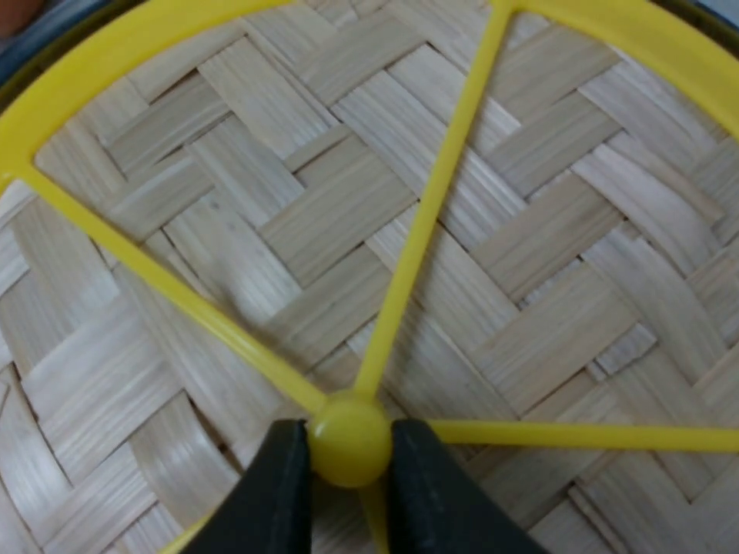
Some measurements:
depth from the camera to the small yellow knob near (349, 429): 11cm
